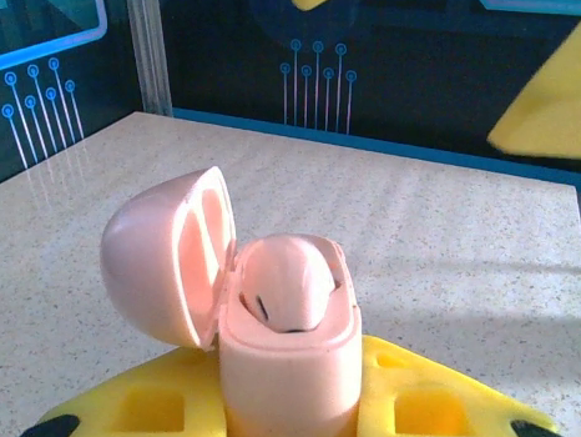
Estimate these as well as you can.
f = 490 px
Determine whether point x=342, y=219 is positioned at a distance of less than 80 centimeters from the camera.
Answer: Yes.
Which one is deeper in the image, point x=560, y=130 or point x=50, y=134?
Answer: Point x=50, y=134.
In terms of depth, which comes first from the camera: the charging case located at x=293, y=382 or point x=230, y=13?
Answer: The charging case located at x=293, y=382.
Checking: how far is point x=81, y=31 from my camera right now? Measure in centimetres.
Answer: 71.1 centimeters.
Tell me if point x=389, y=331 is farther away than point x=110, y=242.
Answer: Yes.
dist point x=560, y=130 to the charging case located at x=293, y=382? Measure in centimetres.
Answer: 4.8 centimeters.
Between point x=389, y=331 and point x=110, y=242, how far is it? Measure in centimetres.
Answer: 38.3 centimeters.
